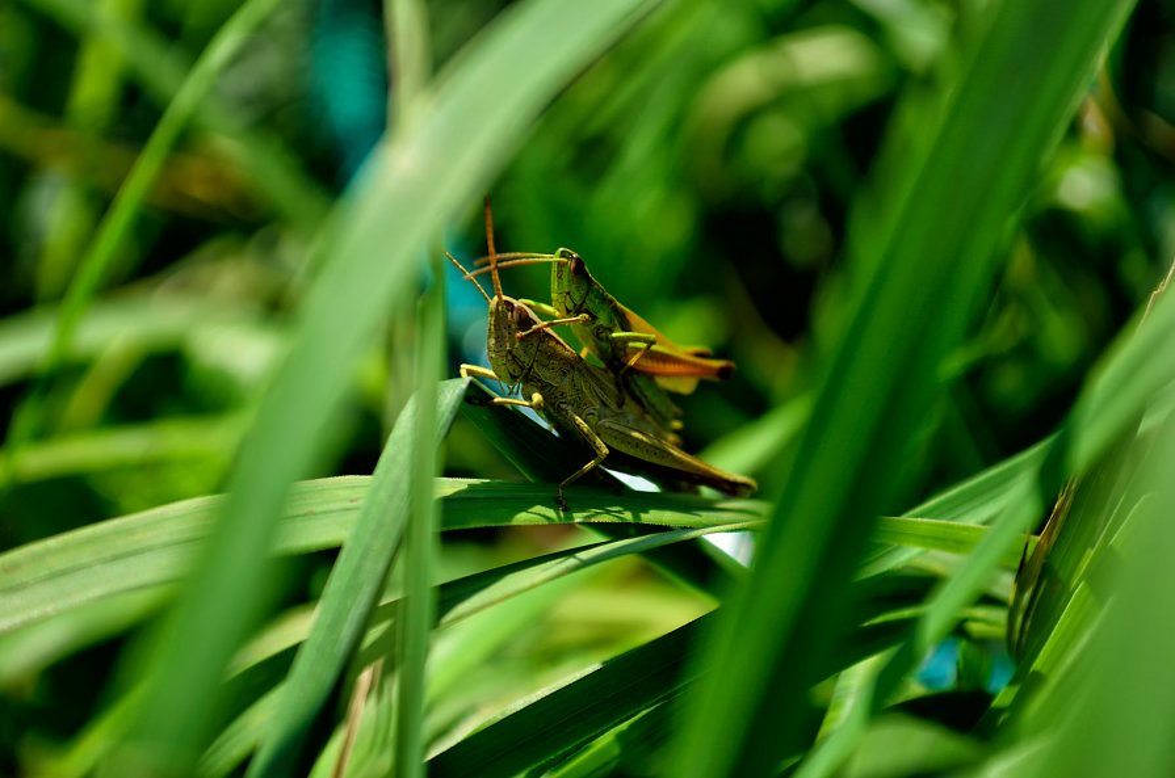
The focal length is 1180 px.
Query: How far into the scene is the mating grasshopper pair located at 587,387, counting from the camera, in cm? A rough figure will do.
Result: Looks like 10 centimetres.
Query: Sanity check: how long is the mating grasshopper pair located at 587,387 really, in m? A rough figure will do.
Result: Best guess, 0.03 metres.
